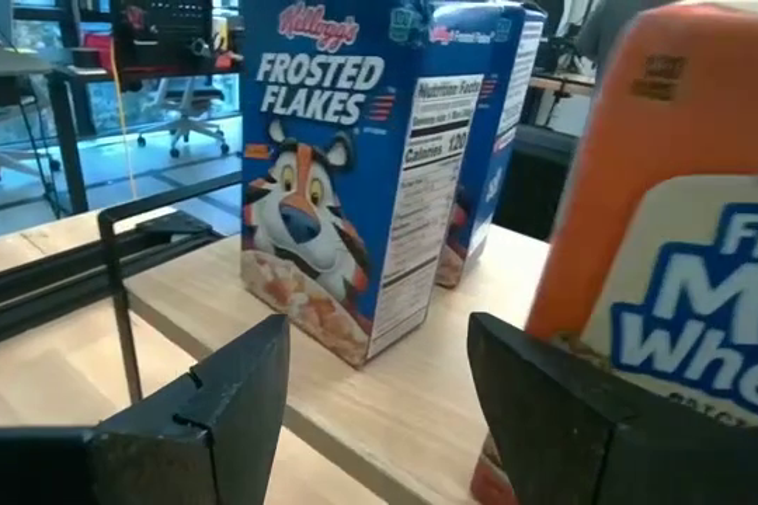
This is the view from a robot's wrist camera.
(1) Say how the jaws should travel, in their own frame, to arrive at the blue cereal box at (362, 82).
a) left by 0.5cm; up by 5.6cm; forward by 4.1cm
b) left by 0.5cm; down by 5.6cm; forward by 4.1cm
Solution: a) left by 0.5cm; up by 5.6cm; forward by 4.1cm
